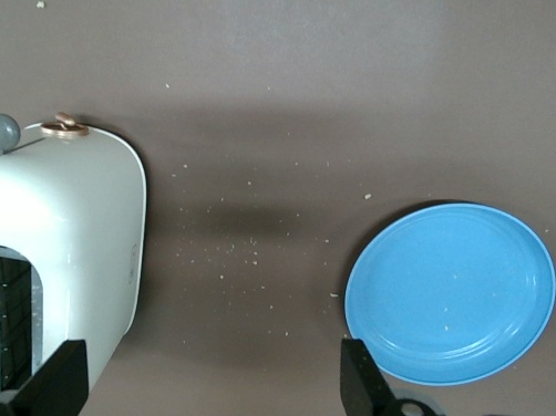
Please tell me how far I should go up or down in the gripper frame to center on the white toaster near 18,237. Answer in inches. up 0.8
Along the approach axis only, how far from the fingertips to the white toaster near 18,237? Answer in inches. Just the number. 4.1
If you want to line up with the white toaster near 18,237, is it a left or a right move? left
